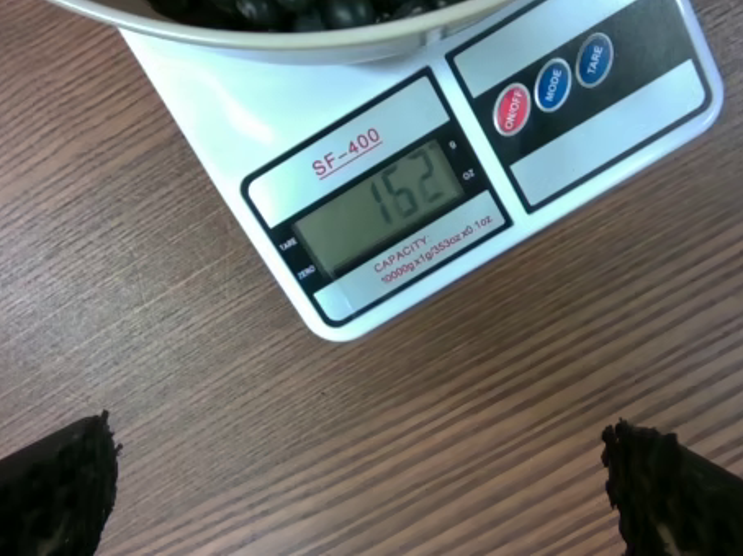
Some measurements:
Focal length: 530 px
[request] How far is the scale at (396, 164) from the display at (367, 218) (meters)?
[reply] 0.019 meters
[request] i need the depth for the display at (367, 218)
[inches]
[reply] 6.5 inches
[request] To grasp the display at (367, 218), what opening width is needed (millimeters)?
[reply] 21 millimeters
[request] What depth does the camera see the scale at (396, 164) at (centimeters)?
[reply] 16.2 centimeters
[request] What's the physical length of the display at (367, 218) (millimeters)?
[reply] 51 millimeters
